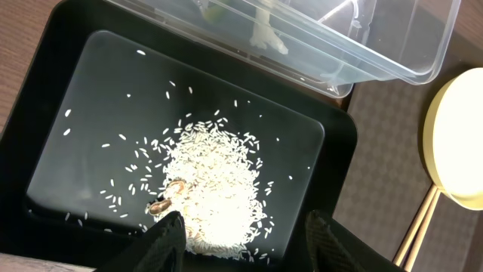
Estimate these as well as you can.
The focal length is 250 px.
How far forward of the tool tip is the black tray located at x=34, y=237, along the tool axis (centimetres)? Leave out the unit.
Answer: 6.0
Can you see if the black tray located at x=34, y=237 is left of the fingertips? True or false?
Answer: true
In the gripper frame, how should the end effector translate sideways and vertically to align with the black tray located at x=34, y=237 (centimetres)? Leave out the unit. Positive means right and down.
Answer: (-15.7, 7.7)
